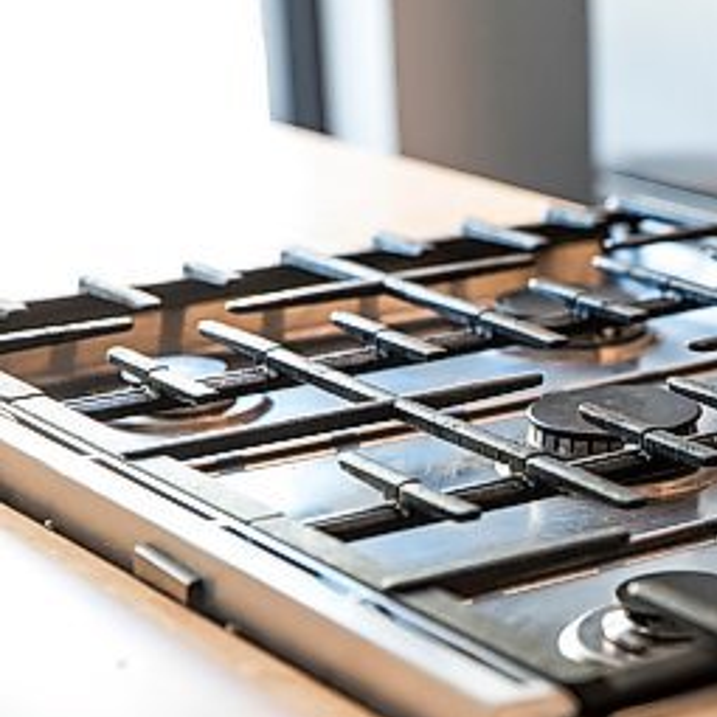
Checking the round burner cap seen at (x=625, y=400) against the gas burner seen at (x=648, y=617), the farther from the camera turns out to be the round burner cap.
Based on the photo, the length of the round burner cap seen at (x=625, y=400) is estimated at 0.3 ft.
